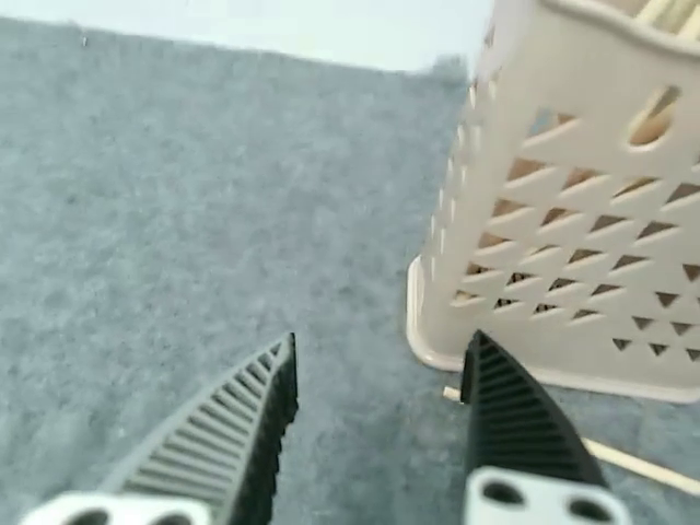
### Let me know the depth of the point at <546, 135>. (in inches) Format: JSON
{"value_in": 5}

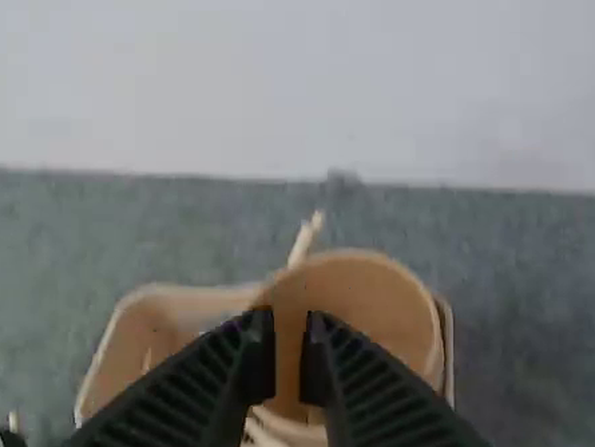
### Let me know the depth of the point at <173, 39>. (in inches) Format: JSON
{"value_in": 18}

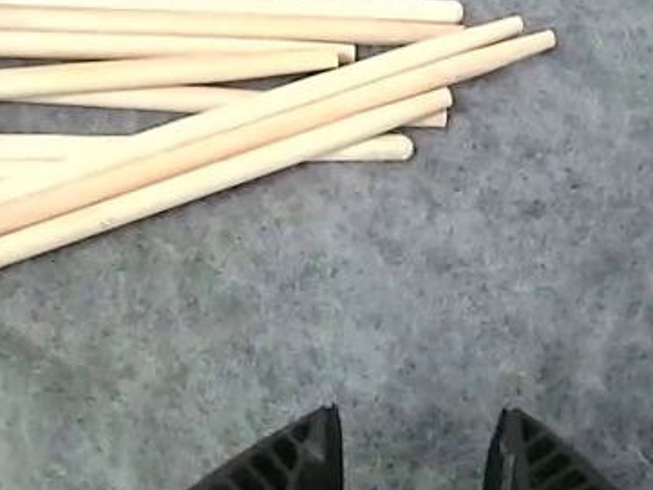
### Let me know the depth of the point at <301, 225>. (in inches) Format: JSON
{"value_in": 7}

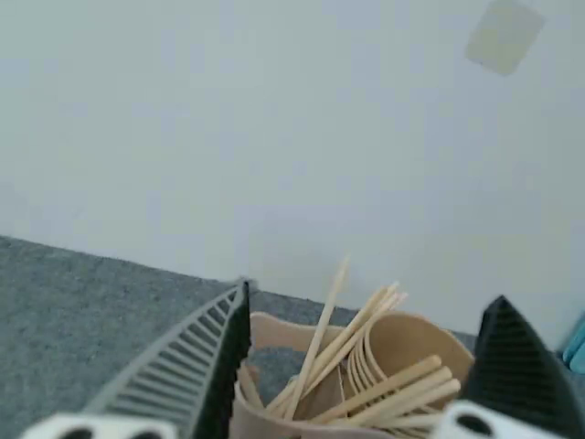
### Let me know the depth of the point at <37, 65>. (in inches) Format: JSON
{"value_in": 15}

